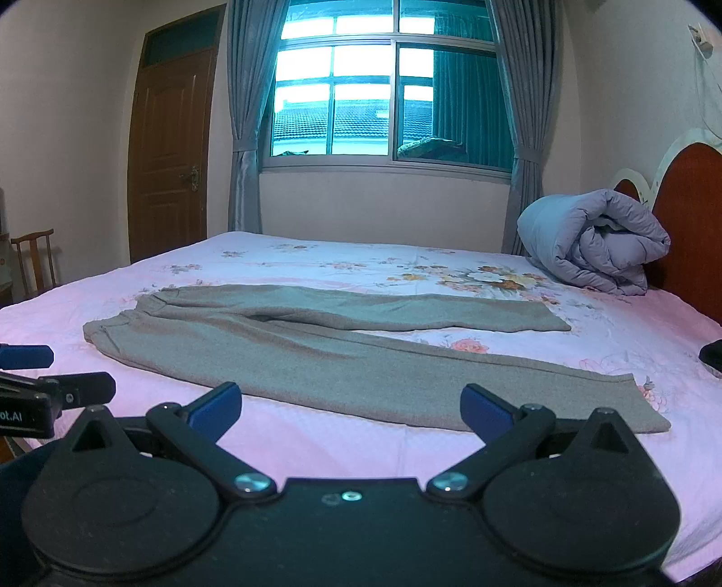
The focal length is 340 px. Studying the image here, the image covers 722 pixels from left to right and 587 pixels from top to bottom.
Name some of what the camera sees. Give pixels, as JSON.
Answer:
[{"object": "wooden chair", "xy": [37, 260]}]

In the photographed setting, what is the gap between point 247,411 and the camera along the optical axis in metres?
0.33

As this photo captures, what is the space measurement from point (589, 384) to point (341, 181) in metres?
1.84

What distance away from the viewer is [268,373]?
1.324 ft

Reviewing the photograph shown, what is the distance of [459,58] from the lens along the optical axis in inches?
66.94

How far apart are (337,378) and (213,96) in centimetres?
234.1

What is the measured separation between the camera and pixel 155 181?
208.4 cm

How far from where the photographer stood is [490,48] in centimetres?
156.0

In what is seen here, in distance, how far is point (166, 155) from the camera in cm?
201.8

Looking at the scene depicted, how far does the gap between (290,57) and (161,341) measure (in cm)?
228.3

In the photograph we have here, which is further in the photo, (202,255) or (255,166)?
(255,166)

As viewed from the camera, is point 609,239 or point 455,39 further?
point 455,39

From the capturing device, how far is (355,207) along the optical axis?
1966 mm

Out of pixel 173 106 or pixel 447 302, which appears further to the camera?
pixel 173 106

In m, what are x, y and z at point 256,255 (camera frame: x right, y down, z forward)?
(-0.361, -0.192, 1.170)

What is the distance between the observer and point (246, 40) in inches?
62.16

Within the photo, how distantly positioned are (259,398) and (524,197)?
1.90 metres

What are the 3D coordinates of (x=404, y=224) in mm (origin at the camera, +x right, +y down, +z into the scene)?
(284, -501, 1949)
